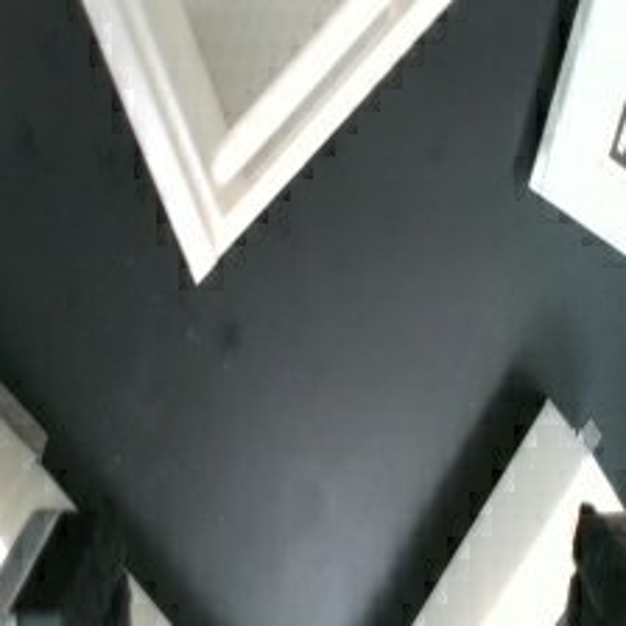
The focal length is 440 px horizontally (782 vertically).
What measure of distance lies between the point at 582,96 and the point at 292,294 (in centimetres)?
11.3

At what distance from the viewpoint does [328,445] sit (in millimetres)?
187

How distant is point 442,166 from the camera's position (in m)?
0.171

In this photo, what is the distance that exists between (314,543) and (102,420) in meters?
0.093

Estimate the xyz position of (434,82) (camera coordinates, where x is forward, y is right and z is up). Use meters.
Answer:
(0.167, 0.044, 0.048)

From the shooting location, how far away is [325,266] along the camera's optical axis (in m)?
0.176

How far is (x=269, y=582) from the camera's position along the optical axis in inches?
7.69

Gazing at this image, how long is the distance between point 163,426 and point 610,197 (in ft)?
0.590

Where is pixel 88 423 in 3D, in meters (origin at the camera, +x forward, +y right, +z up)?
(0.181, -0.094, -0.027)

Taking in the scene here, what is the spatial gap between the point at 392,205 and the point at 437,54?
0.035 meters

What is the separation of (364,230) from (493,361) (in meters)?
0.063

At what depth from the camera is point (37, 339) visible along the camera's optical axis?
175 mm

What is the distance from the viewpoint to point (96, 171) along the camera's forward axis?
6.55 inches

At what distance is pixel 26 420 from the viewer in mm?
178

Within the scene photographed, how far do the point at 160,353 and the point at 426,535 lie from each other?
0.121 meters

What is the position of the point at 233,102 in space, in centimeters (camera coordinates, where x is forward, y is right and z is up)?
(16.3, -3.1, 4.3)

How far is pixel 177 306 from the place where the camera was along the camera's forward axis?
0.175m

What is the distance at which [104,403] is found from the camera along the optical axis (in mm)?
180
